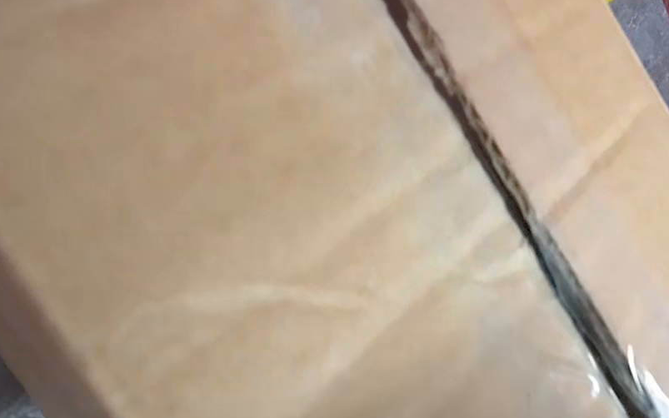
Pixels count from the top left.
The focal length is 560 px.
How far does the point at [411, 82] lie from the point of view of this shot?
About 94mm from the camera.
Kindly provide the distance between the point at [292, 355] and the express box @ [235, 162].
approx 25mm
Estimate depth: the point at [381, 151].
Estimated at 89mm.
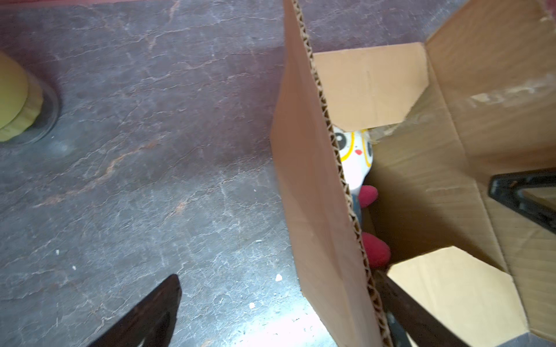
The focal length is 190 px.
How far does the white plush toy @ [355, 156] lie from the point of view of this shot?
About 226mm from the camera.
Kindly provide the distance between the white plush toy @ [355, 156] and the point at [313, 334].
approx 232mm
Estimate depth: the point at [270, 205].
Estimated at 296mm.
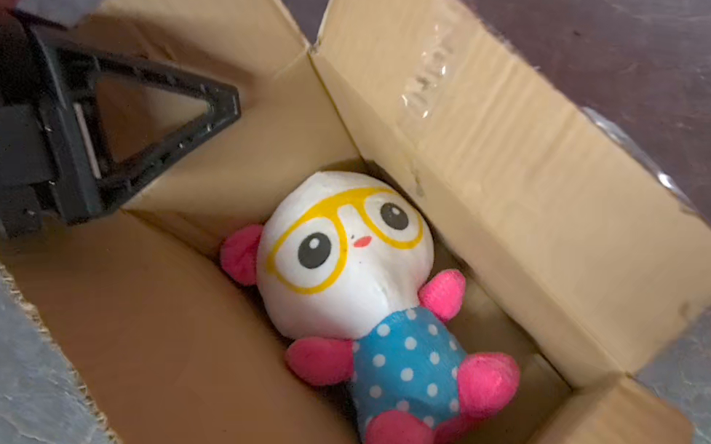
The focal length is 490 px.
How far does the plush doll @ [345, 258] lie from the point of view of this shot?
About 313mm from the camera.
Kindly provide the distance between the express box @ [192, 364] and the plush doll @ [345, 258].
approx 105mm
Estimate depth: the point at [89, 279].
Estimated at 249mm.
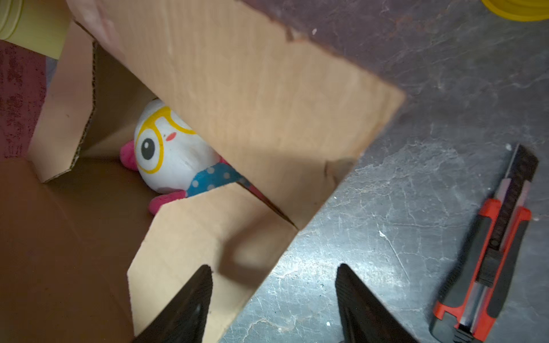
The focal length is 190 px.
How far does the point at [140, 288] lie from the point of view of this shot?
About 117mm from the camera.
Kindly provide the distance between the point at [140, 288] and the utility knife @ [493, 252].
approx 289mm
Estimate depth: the utility knife @ [493, 252].
Estimated at 177mm.
